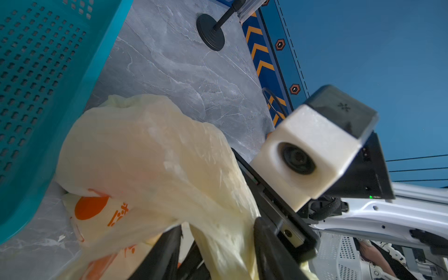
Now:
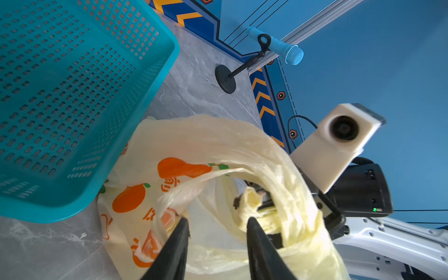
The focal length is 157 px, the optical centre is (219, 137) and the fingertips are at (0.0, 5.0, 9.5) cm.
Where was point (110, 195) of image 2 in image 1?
[71, 198]
